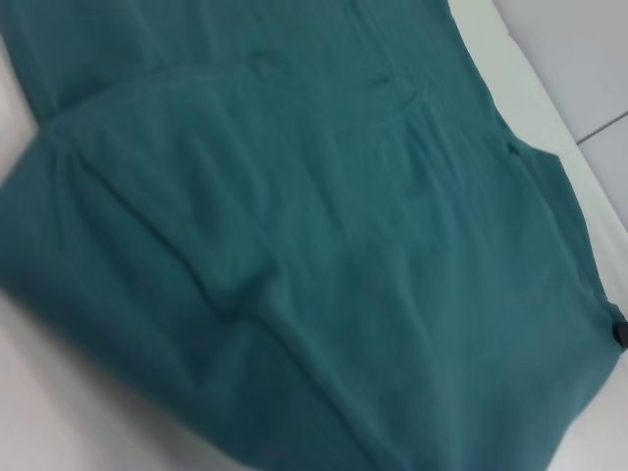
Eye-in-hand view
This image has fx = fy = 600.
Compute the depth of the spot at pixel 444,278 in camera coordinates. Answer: Maybe 36.7 centimetres.
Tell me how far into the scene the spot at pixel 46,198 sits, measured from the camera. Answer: 20.4 centimetres.
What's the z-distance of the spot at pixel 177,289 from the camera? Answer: Close to 22.1 centimetres.
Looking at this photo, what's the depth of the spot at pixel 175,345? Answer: It's roughly 20.8 centimetres from the lens.
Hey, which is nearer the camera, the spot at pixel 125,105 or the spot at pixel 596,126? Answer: Pretty sure it's the spot at pixel 125,105.
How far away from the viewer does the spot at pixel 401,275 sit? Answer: The spot at pixel 401,275 sits about 32.7 centimetres away.
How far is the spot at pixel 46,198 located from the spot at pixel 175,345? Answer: It's about 6.6 centimetres.
